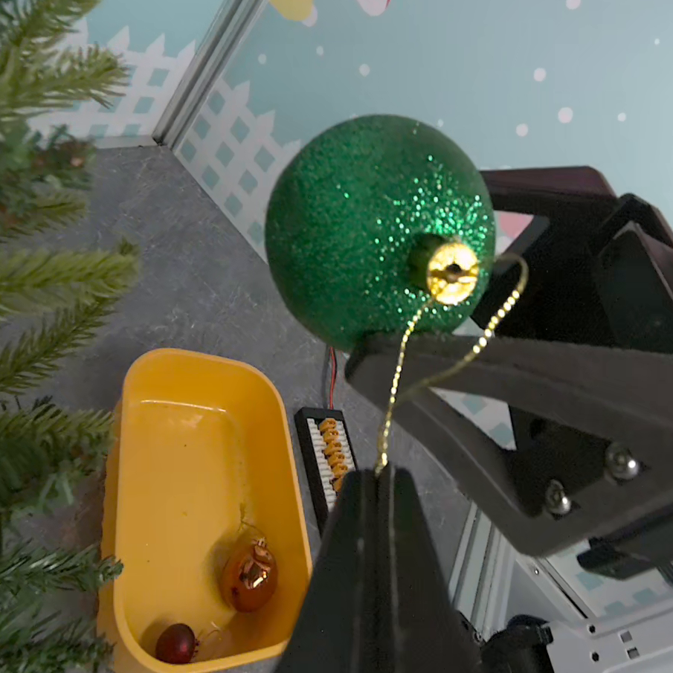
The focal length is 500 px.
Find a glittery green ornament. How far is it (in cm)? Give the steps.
Location: (375, 223)
Edges: (280, 292), (465, 153)
Span in pixels = sqrt((465 - 280)**2 + (292 - 153)**2) = 231 px
True span ~ 5.2 cm
Distance = focal length * true span / span in pixels = 500 * 5.2 / 231 = 11.3 cm
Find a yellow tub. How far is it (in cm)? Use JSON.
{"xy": [184, 417], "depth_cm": 53.0}
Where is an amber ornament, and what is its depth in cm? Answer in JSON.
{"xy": [250, 575], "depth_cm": 44.1}
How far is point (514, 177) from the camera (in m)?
0.153
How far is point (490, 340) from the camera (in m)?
0.112
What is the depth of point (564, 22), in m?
0.597
